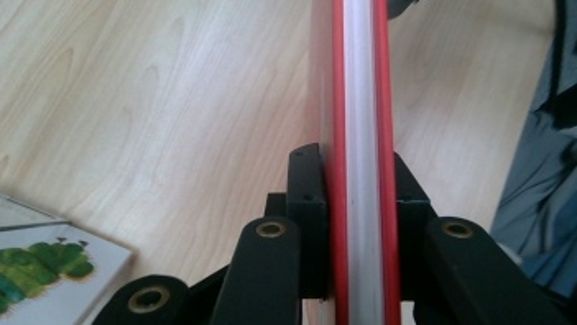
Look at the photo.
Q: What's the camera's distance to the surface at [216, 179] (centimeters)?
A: It's about 30.7 centimeters away.
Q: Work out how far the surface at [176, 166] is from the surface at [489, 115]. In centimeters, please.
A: Somewhere around 31.1 centimeters.
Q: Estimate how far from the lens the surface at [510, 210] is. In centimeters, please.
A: The depth is 37.1 centimeters.
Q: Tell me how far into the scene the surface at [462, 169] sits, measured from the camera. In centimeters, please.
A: 34.7 centimeters, roughly.
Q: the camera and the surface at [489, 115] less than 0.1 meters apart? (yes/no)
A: No.
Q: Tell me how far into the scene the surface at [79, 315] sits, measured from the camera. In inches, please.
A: That's 8.4 inches.
